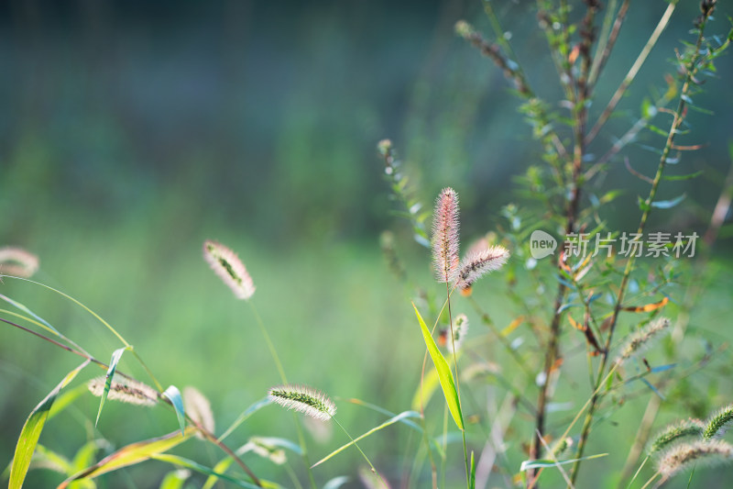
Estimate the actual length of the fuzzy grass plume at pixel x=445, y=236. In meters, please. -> 0.06 metres
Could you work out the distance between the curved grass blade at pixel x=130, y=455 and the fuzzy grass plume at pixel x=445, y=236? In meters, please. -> 0.25 metres
